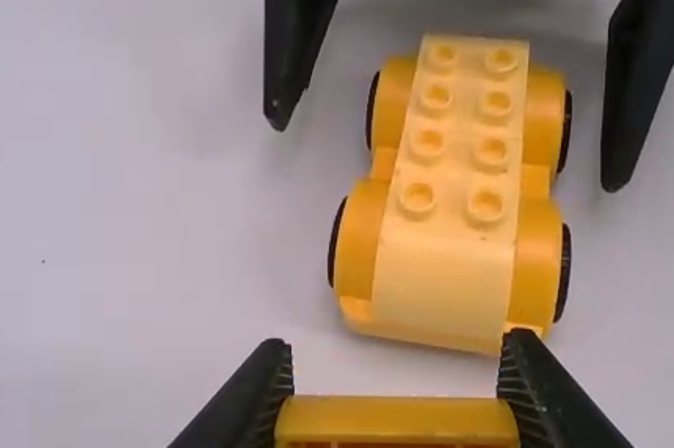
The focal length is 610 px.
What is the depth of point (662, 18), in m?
0.157
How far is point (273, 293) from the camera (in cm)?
17.8
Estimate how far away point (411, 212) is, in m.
0.144
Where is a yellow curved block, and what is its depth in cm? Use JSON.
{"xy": [450, 235], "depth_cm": 14.3}
